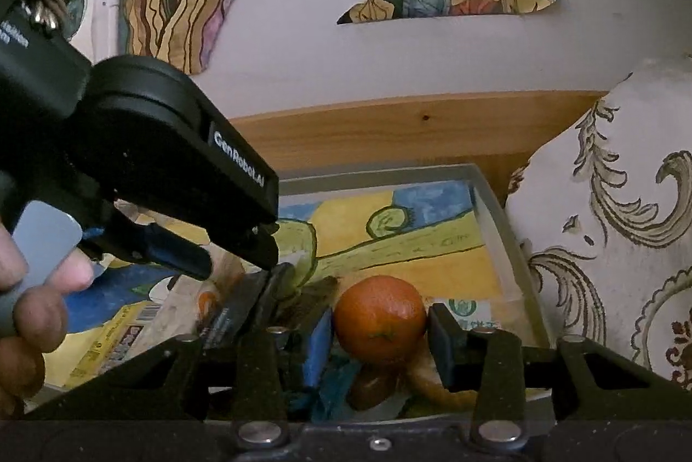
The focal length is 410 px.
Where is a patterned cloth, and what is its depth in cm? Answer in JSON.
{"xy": [663, 224], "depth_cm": 16.5}
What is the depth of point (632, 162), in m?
0.202
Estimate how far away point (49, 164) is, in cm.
7.6
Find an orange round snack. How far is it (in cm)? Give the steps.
Location: (380, 317)
Edges: (357, 358), (402, 280)
Apparent span = √((402 − 357)² + (358 − 280)²) = 90 px
Actual span ≈ 3.1 cm
Distance = focal length × actual span ÷ apparent span = 410 × 3.1 ÷ 90 = 14.1 cm
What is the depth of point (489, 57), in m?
0.386
